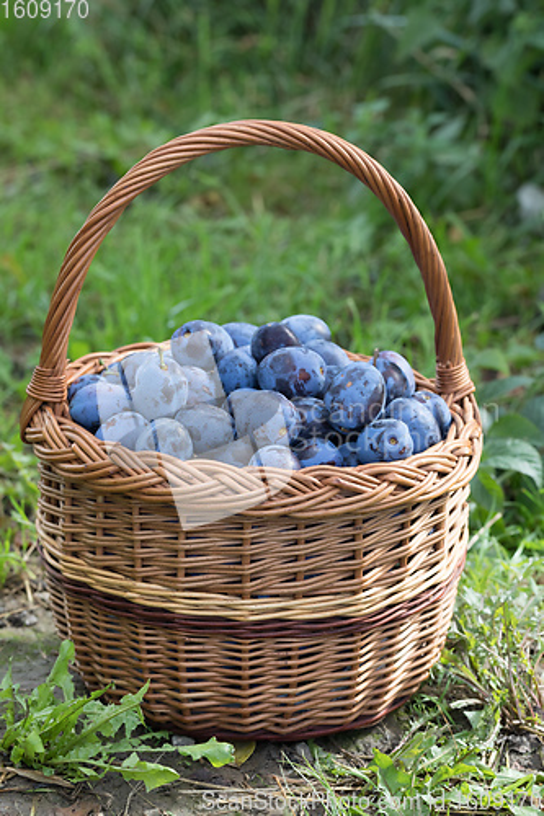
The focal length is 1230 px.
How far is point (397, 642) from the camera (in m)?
0.78
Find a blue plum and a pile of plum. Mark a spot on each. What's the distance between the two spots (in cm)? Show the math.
Blue plum: at (355, 397), depth ≈ 75.7 cm
Pile of plum: at (262, 400), depth ≈ 75.1 cm
Offset across the image ≈ 5.7 cm
Depth offset = 75.7 − 75.1 = 0.6 cm
Straight-line distance = √(offset across the image² + depth offset²) = √(5.7² + 0.6²) = 5.7 cm
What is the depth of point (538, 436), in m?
1.01
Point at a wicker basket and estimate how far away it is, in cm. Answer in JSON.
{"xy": [252, 537], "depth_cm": 70.6}
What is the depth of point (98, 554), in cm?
73.9
